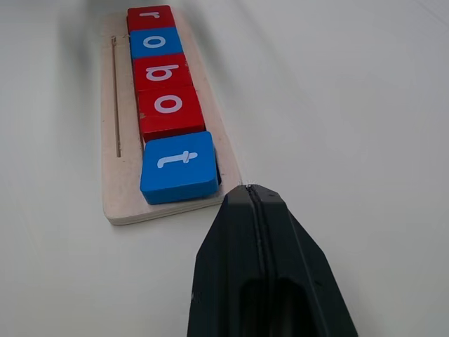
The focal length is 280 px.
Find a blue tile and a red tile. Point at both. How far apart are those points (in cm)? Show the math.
Blue tile: pixel (179, 165), depth ≈ 12.4 cm
Red tile: pixel (169, 110), depth ≈ 14.5 cm
Difference in the image plane ≈ 3.0 cm
Depth difference = 14.5 − 12.4 = 2.1 cm
Straight-line distance = √(difference in the image plane² + depth difference²) = √(3.0² + 2.1²) = 3.7 cm
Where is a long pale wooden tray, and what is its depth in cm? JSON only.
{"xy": [125, 206], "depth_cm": 12.9}
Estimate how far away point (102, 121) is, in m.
0.160
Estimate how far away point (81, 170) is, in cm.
14.1
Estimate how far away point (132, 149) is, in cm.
14.9
